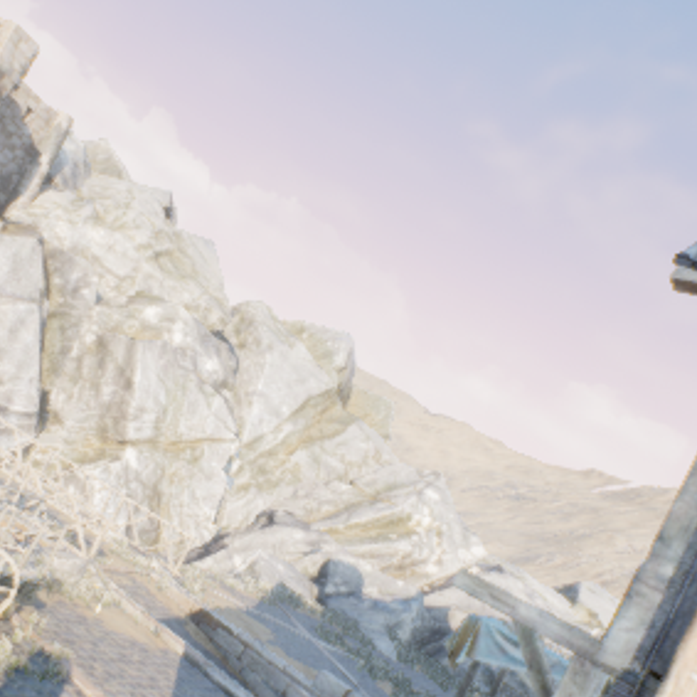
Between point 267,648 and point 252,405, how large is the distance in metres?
21.2

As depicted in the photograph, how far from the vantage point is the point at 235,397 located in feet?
131

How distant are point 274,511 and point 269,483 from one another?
177cm

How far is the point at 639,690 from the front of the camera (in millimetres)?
2128

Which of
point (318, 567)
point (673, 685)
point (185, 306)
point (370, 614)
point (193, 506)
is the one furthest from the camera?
point (185, 306)

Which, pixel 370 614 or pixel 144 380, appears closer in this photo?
pixel 370 614

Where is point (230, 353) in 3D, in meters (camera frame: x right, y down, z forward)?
(-6.62, 0.36, 41.54)

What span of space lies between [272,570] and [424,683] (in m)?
6.58

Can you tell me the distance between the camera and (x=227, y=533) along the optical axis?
35840 mm

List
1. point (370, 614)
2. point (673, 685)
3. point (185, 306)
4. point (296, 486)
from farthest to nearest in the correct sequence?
point (185, 306)
point (296, 486)
point (370, 614)
point (673, 685)

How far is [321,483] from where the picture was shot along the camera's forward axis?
3932 centimetres

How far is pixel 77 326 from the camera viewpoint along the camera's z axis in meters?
38.2

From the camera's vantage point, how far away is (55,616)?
12867 mm

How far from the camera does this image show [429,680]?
27562 mm

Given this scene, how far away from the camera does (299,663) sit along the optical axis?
19.5m

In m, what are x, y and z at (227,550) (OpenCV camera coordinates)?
(-5.49, 8.88, 33.55)

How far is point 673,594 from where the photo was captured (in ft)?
7.19

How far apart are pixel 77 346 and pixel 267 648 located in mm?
23514

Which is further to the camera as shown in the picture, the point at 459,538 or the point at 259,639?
the point at 459,538

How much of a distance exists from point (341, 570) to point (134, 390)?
12.8 metres

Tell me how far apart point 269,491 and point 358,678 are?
17.0 meters

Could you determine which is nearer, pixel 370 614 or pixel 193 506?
pixel 370 614

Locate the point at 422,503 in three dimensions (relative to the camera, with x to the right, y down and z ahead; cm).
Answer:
(314, 751, 3829)
